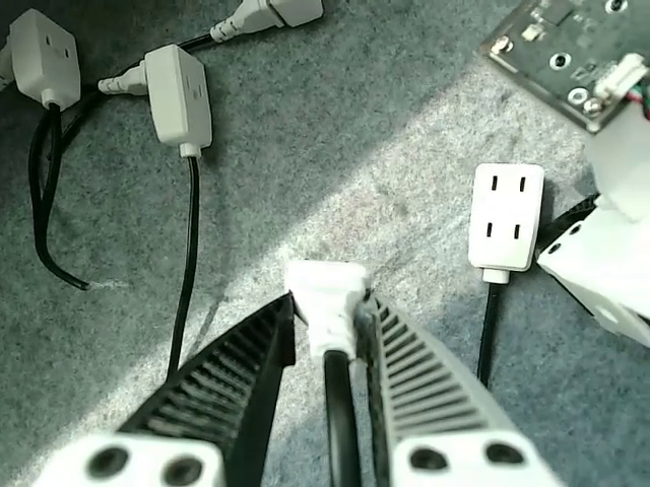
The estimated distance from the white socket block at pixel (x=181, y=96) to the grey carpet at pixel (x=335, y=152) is 3.3 inches.
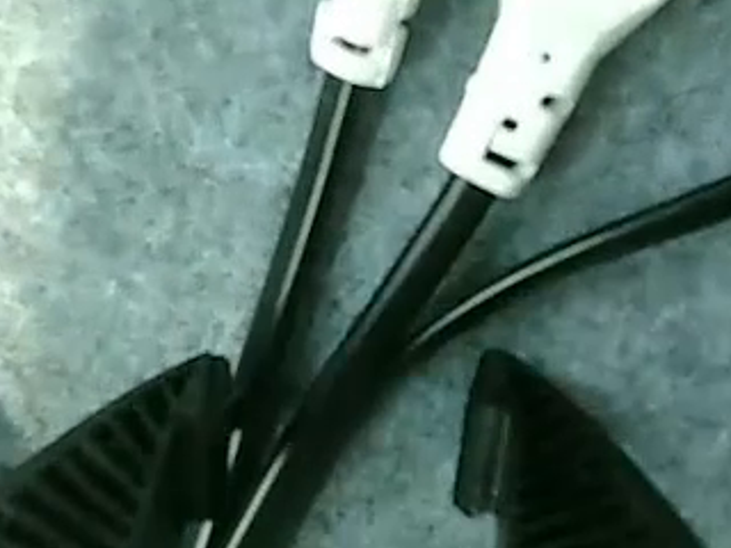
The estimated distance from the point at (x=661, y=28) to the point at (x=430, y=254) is 1.4 inches.
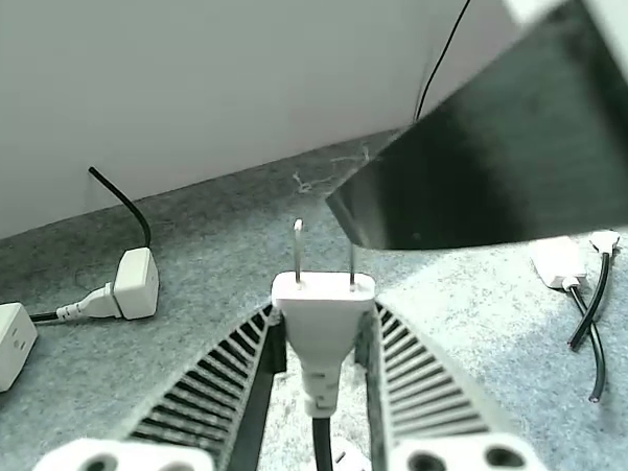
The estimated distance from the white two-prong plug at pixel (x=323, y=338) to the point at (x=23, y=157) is 14.8 inches.
